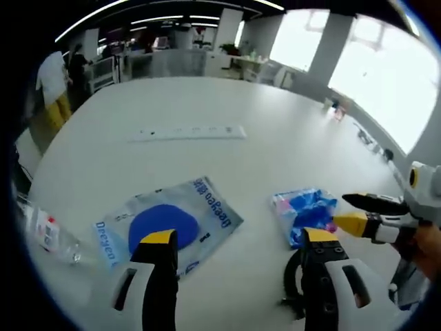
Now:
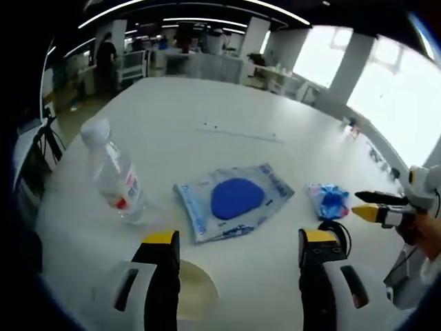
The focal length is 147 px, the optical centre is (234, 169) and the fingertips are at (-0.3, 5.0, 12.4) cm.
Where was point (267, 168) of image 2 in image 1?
[204, 184]
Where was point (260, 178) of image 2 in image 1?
[192, 201]
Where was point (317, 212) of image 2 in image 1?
[286, 239]
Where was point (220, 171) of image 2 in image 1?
[141, 197]
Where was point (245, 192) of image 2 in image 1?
[171, 224]
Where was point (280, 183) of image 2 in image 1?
[222, 206]
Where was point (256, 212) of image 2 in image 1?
[185, 254]
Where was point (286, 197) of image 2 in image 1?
[230, 228]
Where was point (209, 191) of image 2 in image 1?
[127, 227]
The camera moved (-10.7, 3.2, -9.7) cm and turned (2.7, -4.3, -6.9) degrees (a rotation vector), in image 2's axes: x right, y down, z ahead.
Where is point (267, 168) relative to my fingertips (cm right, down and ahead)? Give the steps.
Match in image 1: (204, 184)
Lens distortion: small
Corrected for the turn = (204, 184) rotated by (-2.7, 4.3, 6.9) degrees = (213, 188)
Shift in x = 213 - 267 = -54 px
Pixels from centre = 213 - 234 = -21 px
Depth = (focal length × move right - pixels from centre × move ahead) / shift = (147 × (-10.7) - (-21) × (-9.7)) / (-54) = (-1572.9 - 203.7) / (-54) = -1776.6 / (-54) = 32.9 cm
Right of the camera = (x - centre x) × depth / focal length = (267 - 234) × 32.9 / 147 = 7.4 cm
Down from the camera = (y - centre y) × depth / focal length = (168 - 169) × 32.9 / 147 = -0.2 cm
From the fingertips = (right, down, depth) - fingertips = (7.4, -0.2, 32.9) - (-0.3, 5.0, 12.4) = (7.7, -5.2, 20.5) cm
Would closing now pinch that exact spot? no
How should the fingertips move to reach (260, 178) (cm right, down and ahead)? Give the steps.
Match in image 1: (192, 201)
Lens distortion: small
Corrected for the turn = (192, 201) rotated by (-2.7, 4.3, 6.9) degrees = (199, 203)
Shift in x = 199 - 260 = -61 px
Pixels from centre = 199 - 234 = -35 px
Depth = (focal length × move right - pixels from centre × move ahead) / shift = (147 × (-10.7) - (-35) × (-9.7)) / (-61) = (-1572.9 - 339.5) / (-61) = -1912.4 / (-61) = 31.4 cm
Right of the camera = (x - centre x) × depth / focal length = (260 - 234) × 31.4 / 147 = 5.6 cm
Down from the camera = (y - centre y) × depth / focal length = (178 - 169) × 31.4 / 147 = 1.9 cm
From the fingertips = (right, down, depth) - fingertips = (5.6, 1.9, 31.4) - (-0.3, 5.0, 12.4) = (5.9, -3.1, 19.0) cm
Would closing now pinch that exact spot? no
